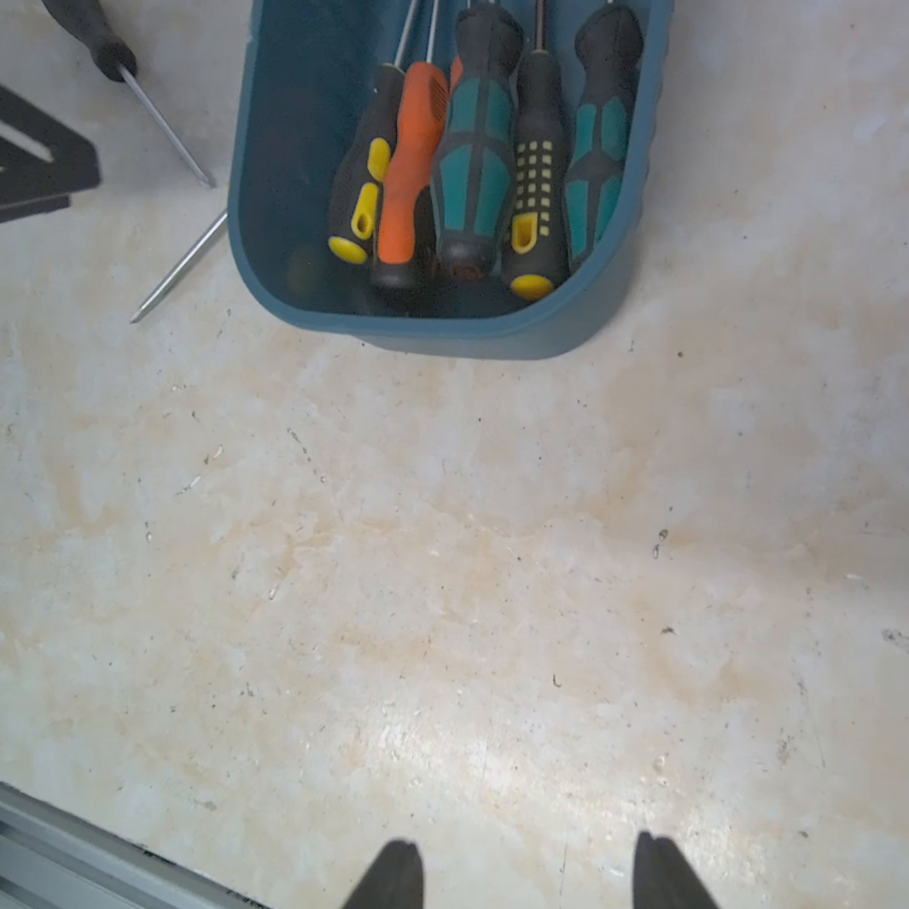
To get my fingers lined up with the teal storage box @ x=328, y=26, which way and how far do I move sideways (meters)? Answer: left 0.091 m
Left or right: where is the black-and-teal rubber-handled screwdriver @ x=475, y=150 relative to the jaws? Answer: left
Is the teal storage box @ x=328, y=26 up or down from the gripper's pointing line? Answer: up
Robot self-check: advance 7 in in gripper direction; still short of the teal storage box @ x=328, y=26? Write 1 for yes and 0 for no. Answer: 1
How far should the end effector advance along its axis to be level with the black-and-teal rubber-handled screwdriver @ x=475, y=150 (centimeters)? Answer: 17.6 cm
